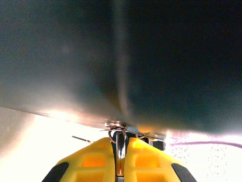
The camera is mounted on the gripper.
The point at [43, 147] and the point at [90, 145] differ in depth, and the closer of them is the point at [90, 145].
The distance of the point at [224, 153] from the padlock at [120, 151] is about 0.674 m.
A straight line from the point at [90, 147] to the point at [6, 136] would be 0.045 m long.
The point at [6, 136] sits 0.078 m from the camera.
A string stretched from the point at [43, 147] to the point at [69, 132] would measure 0.034 m.
